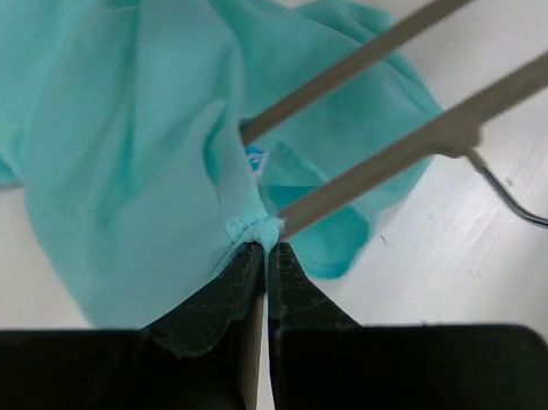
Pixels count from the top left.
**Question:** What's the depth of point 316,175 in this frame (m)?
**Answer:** 0.350

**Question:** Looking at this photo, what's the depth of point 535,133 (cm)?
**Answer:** 38.1

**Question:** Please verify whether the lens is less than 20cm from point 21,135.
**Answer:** No

